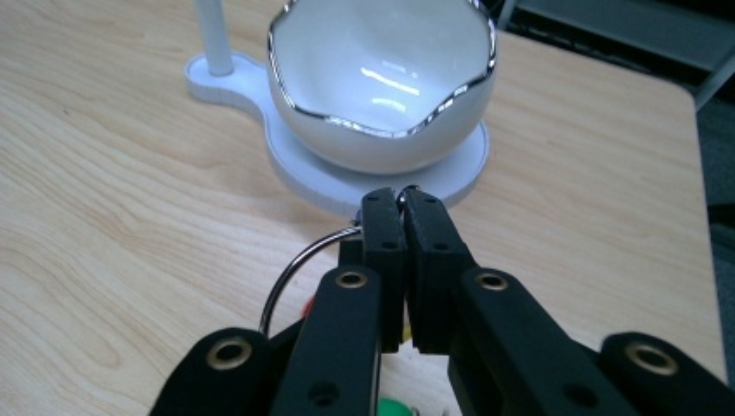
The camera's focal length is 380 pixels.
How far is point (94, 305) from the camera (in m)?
0.195
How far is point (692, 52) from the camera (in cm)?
125.6
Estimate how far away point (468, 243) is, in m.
0.239
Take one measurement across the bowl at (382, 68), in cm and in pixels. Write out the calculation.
True size: about 12.2 cm
Edges: (269, 87), (491, 87)
Size in pixels = 491 - 269 = 222 px
